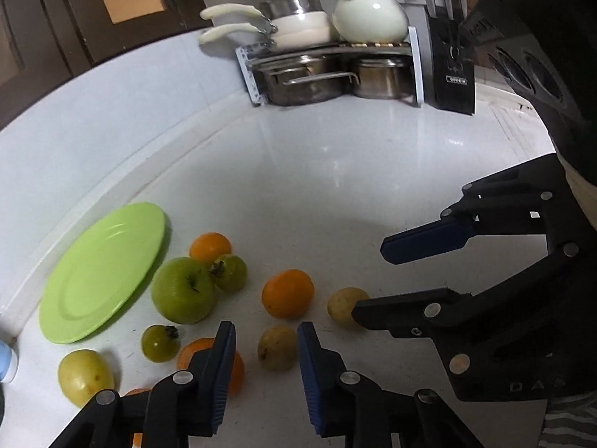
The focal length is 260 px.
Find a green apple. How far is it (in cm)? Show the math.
Location: (182, 291)
Opposite edges: (168, 261), (198, 321)
Apparent span = sqrt((198 - 168)^2 + (321 - 261)^2) = 67 px
Real span: about 4.8 cm
Depth = focal length * real span / apparent span = 260 * 4.8 / 67 = 18.6 cm
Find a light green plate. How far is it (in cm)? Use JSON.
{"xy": [104, 266], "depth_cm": 28.3}
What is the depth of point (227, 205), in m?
0.296
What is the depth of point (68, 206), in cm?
32.2
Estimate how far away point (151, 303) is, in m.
0.225
